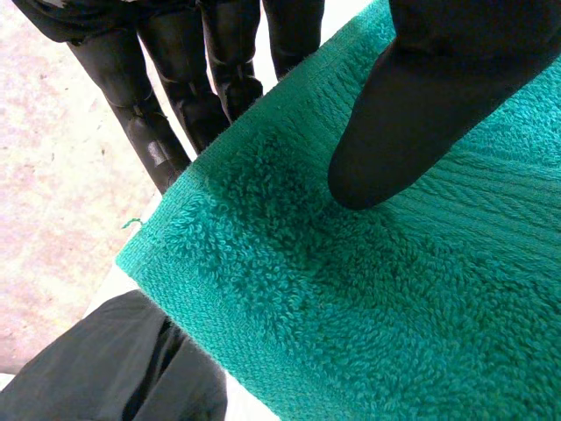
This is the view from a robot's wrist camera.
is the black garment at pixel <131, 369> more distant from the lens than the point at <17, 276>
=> no
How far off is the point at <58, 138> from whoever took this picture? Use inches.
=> 19.3 in
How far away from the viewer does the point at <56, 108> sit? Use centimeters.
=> 48.1 cm
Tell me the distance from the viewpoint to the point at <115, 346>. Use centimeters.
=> 27.7 cm
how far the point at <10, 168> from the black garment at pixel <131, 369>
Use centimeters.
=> 39.1 cm
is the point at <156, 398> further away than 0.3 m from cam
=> no
